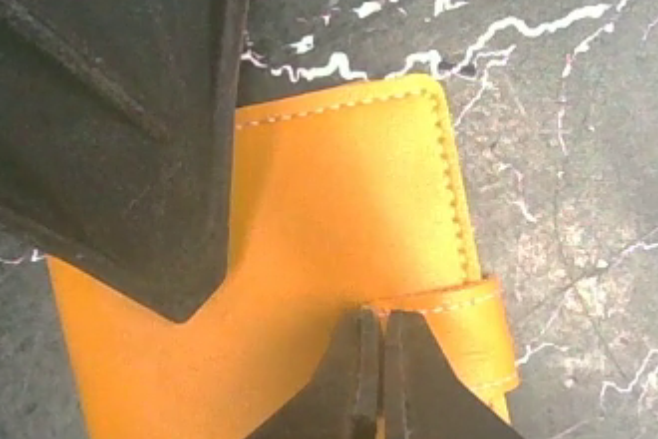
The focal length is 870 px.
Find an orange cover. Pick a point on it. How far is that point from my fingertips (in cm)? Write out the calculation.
Where the fingertips would meet: at (385, 329), depth ≈ 14.9 cm
Orange cover: at (349, 224), depth ≈ 15.8 cm
Ahead = object depth - fingertip depth = 15.8 - 14.9 = 0.9 cm
Right of the fingertips ≈ -0.7 cm
Down from the fingertips ≈ -1.8 cm
Distance = √(ahead² + right² + down²) = √(0.9² + (-0.7)² + (-1.8)²) = 2.1 cm
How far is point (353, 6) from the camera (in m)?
0.173
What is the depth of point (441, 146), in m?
0.157
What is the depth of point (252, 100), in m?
0.173
